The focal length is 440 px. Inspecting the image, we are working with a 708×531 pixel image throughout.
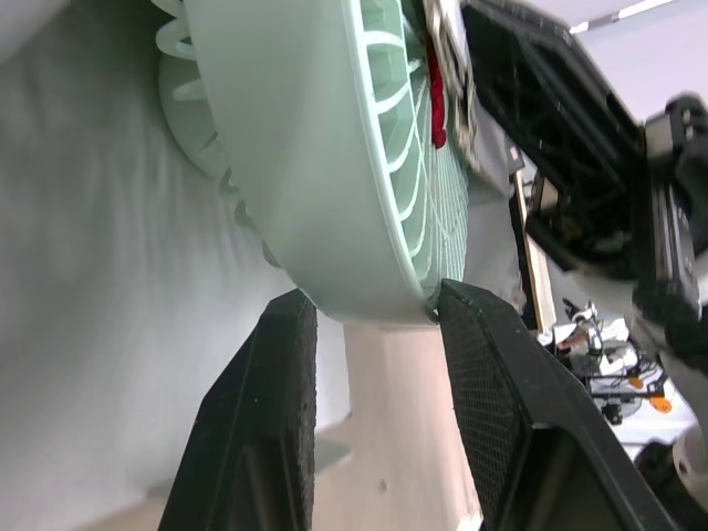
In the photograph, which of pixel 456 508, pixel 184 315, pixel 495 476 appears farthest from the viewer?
pixel 456 508

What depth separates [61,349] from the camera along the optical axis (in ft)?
0.280

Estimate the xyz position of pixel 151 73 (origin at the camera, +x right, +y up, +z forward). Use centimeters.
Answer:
(-5.5, 5.1, 11.6)

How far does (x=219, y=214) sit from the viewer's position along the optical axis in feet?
0.431

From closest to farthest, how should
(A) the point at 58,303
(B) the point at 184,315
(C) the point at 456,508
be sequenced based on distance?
1. (A) the point at 58,303
2. (B) the point at 184,315
3. (C) the point at 456,508

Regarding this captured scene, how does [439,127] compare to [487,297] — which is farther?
[439,127]

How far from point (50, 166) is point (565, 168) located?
0.133 meters

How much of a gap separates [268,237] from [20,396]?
5.5 cm

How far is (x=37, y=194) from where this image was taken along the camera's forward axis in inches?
3.40

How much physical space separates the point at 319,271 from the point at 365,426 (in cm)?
14.1

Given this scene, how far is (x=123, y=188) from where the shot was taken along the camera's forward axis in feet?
0.341

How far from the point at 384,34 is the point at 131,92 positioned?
0.245 ft

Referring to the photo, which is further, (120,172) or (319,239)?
(120,172)

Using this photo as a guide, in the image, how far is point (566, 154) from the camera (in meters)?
0.127

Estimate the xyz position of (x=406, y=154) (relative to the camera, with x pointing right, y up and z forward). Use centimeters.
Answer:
(0.9, 1.9, 7.5)

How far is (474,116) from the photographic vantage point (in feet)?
0.417

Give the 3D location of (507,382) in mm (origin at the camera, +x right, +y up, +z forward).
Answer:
(21, -16, 61)

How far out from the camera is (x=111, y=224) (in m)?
0.100

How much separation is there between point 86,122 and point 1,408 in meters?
0.062

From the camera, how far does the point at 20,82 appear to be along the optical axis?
0.279 feet

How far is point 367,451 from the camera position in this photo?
192mm

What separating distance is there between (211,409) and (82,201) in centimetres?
6.1

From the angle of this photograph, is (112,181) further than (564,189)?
No
